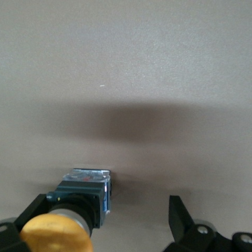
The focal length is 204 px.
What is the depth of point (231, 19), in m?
0.142
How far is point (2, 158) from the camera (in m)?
0.177
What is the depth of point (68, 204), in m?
0.120
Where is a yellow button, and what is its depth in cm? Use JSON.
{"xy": [55, 234], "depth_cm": 10.0}
